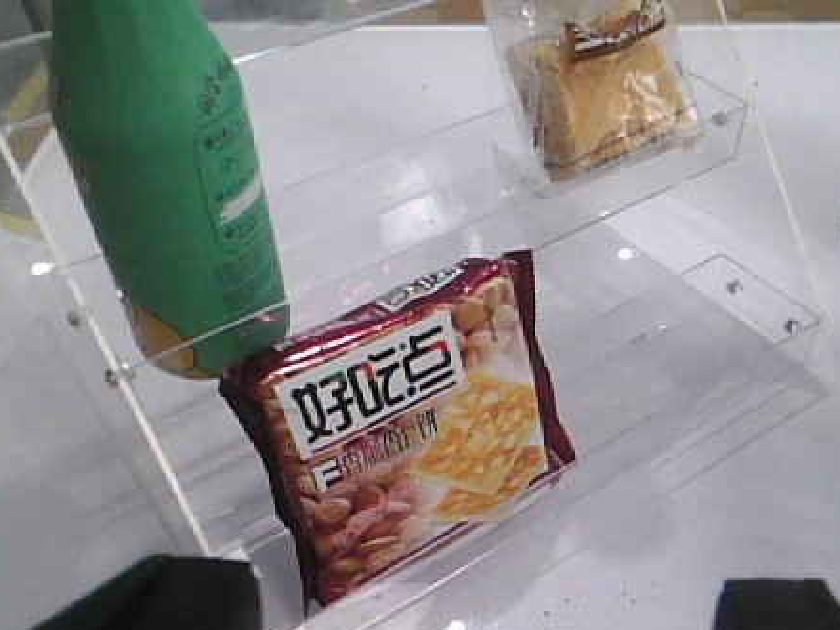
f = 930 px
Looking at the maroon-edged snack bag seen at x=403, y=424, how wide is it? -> Around 5.3 inches
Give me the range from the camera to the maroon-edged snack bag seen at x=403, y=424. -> Around 15.5 inches
